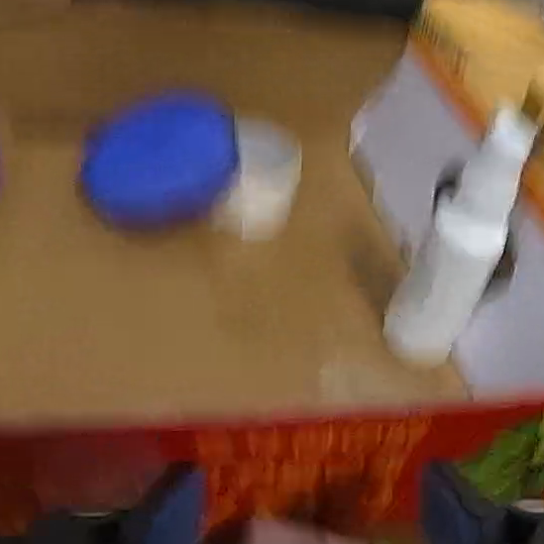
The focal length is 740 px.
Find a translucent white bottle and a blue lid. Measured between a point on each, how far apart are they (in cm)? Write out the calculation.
Translucent white bottle: at (443, 287), depth ≈ 27.1 cm
Blue lid: at (157, 166), depth ≈ 29.2 cm
Gap in the image plane ≈ 12.2 cm
Depth gap = 29.2 − 27.1 = 2.1 cm
Straight-line distance = √(gap in the image plane² + depth gap²) = √(12.2² + 2.1²) = 12.4 cm
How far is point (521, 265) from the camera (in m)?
0.277
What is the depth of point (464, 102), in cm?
32.1
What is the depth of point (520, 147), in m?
0.239
